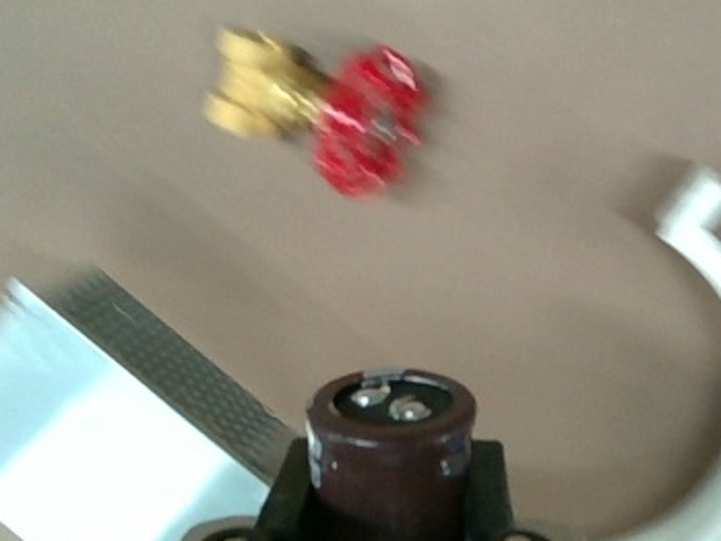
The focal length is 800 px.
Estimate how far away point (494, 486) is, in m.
0.141
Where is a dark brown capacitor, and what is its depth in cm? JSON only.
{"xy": [389, 430], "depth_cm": 12.9}
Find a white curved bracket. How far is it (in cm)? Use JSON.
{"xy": [719, 513], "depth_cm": 28.9}
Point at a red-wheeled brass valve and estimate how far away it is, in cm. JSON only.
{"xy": [362, 114], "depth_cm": 25.7}
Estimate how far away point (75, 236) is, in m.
0.335
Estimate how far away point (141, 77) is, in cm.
31.3
